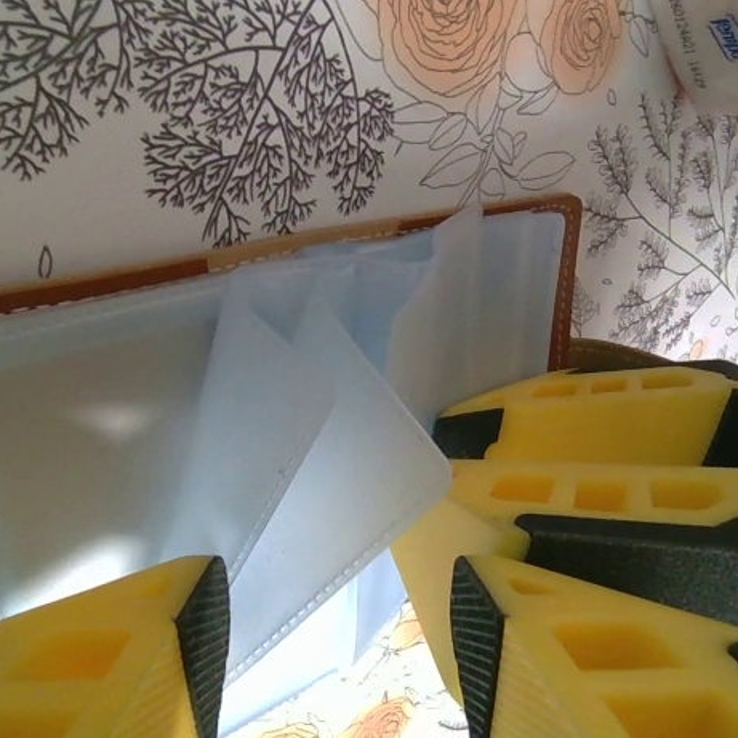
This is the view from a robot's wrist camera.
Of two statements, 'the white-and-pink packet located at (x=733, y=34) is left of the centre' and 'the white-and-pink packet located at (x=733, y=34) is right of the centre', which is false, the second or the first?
The first.
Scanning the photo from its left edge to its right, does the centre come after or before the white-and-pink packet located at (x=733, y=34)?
Before.
